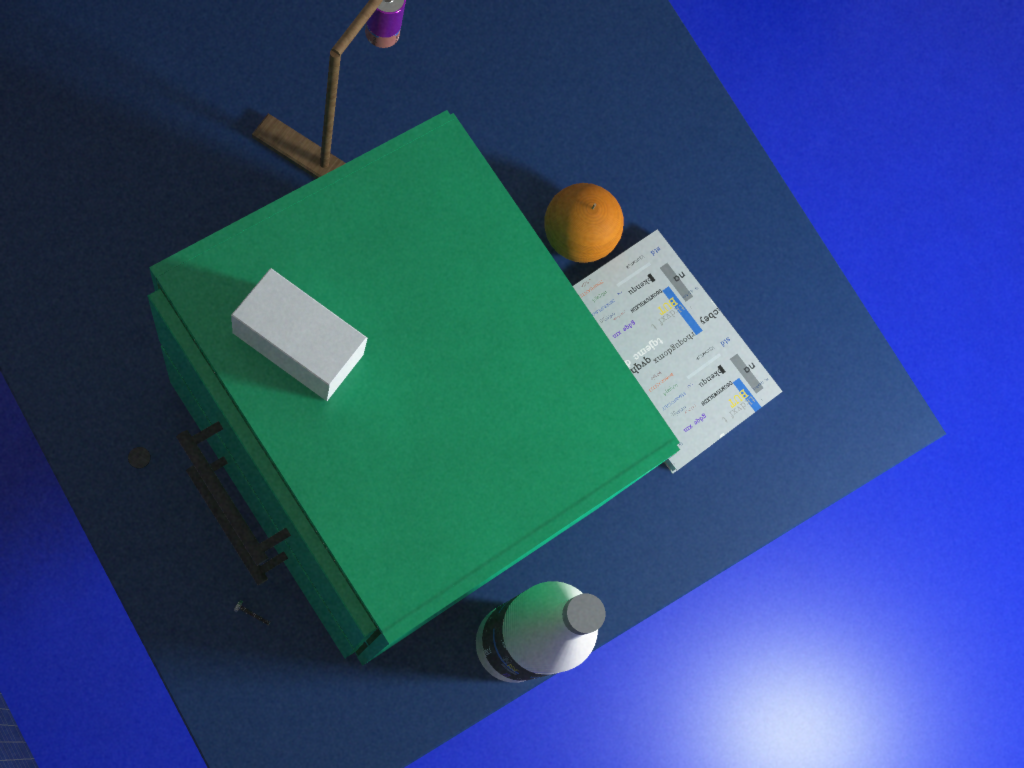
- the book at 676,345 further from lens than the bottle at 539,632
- Yes.
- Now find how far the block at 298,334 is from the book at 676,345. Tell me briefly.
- Around 0.52 metres.
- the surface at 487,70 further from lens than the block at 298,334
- Yes.
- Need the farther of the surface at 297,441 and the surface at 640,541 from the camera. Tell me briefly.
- Probably the surface at 640,541.
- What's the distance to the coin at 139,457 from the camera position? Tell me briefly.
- Depth: 1.24 metres.
